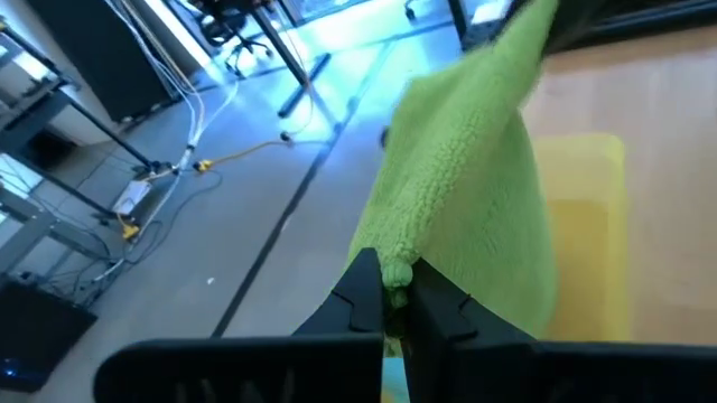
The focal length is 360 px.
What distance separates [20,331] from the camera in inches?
79.46

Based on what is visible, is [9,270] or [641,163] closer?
[641,163]

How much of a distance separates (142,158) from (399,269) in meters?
3.62

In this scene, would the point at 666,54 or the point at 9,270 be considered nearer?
the point at 666,54

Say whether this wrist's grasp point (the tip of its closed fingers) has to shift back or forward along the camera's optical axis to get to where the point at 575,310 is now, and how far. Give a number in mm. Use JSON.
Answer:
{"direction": "forward", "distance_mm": 157}

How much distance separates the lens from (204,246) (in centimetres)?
217.5

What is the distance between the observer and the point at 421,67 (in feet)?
7.62

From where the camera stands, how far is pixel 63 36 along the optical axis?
3651 mm

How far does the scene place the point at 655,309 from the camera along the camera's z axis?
245 mm

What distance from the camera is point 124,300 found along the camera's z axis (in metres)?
2.22

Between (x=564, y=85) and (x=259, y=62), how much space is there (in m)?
3.92

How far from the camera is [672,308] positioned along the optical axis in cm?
24.1

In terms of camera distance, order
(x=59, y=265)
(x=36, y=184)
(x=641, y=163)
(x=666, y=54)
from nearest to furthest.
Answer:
(x=641, y=163) < (x=666, y=54) < (x=59, y=265) < (x=36, y=184)

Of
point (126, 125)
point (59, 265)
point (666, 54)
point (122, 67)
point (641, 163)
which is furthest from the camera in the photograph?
point (126, 125)

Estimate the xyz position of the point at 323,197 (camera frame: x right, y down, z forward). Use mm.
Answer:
(-205, -41, 1937)

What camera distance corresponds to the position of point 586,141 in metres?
0.35

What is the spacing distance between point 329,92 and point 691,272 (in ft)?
8.60

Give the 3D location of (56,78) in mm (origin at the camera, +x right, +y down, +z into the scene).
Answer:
(-2014, -834, 2367)

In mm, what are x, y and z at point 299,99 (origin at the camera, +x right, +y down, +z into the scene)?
(-485, -831, 2833)

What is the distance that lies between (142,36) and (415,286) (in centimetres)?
487.6

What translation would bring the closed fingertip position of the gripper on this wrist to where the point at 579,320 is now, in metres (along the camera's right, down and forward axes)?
(0.148, 0.065, 0.152)

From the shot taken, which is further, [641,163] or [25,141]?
[25,141]

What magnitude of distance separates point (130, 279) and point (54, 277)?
83.7 centimetres

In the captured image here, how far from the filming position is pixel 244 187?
2.38 meters

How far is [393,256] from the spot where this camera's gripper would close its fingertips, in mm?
17

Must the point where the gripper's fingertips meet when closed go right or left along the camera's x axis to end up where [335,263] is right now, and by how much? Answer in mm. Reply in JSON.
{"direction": "left", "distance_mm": 126}

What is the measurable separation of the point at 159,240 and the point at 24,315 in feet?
2.57
